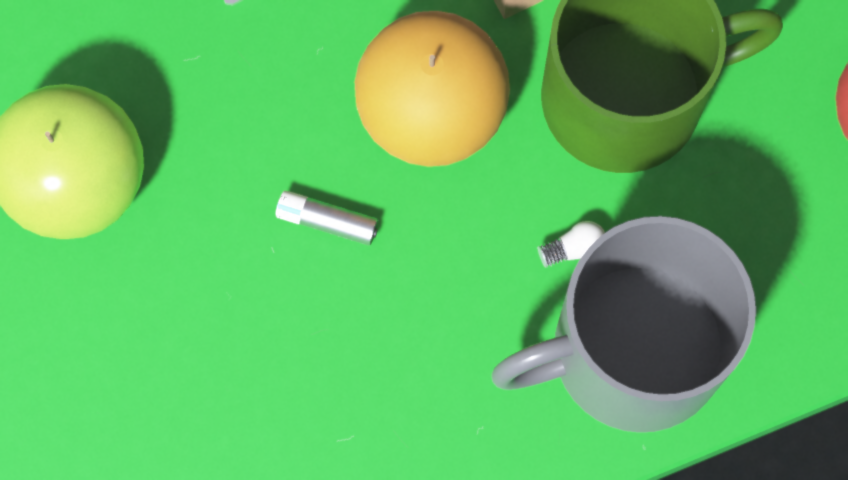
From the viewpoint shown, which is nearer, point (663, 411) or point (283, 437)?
point (663, 411)

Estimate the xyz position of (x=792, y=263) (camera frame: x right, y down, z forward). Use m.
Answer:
(0.186, 0.012, 0.958)

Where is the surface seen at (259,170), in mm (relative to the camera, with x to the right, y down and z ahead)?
(-84, -36, 972)

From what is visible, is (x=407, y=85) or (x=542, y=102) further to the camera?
(x=542, y=102)

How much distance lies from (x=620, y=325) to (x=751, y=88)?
0.145 metres

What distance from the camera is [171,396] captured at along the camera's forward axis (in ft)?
3.091

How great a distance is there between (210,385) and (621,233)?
8.73 inches

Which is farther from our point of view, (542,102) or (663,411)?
(542,102)

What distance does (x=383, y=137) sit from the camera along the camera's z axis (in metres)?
0.929

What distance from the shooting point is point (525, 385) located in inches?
36.01

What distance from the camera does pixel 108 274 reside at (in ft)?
3.143

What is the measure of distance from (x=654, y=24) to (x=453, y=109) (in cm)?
13.3

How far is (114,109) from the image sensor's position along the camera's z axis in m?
0.925

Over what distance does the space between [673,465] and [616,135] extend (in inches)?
6.49

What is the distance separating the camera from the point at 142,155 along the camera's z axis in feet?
3.082

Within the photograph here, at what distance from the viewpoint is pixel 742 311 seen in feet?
2.875

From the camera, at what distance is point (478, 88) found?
0.914 metres
